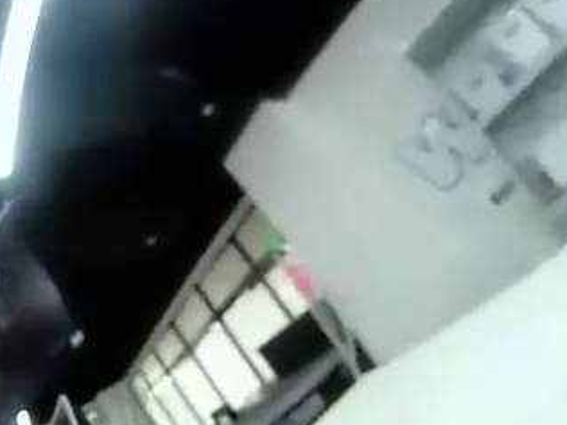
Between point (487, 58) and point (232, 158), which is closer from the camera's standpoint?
point (487, 58)

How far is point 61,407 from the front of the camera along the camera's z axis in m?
0.57

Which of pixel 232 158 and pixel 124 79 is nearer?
pixel 124 79

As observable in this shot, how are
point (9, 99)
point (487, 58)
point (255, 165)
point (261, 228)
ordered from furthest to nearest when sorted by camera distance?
point (261, 228) → point (255, 165) → point (487, 58) → point (9, 99)

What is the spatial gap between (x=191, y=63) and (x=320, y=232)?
1579 mm

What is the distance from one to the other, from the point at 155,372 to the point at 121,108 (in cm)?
447.6

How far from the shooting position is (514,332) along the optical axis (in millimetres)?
557

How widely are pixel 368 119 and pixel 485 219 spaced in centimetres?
106.7

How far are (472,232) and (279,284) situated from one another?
7.534 ft

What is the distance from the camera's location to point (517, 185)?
7.163 ft

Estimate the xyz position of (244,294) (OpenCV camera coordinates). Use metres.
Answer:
(-0.449, 0.967, 4.391)

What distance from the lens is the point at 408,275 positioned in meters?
2.64

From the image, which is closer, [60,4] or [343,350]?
[60,4]

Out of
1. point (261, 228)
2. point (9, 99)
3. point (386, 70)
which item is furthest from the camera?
point (261, 228)

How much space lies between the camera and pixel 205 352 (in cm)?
483.8

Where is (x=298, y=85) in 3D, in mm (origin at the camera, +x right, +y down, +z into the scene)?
(141, -1037, 2971)

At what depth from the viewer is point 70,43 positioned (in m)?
1.74

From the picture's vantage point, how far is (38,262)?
0.61 metres

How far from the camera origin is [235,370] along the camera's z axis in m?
4.57

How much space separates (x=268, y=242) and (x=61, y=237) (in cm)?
214.4

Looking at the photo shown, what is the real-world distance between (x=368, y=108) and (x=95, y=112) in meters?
1.86

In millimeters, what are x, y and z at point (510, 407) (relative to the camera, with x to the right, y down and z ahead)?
(276, 204, 346)

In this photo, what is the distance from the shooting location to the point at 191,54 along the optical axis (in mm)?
2355
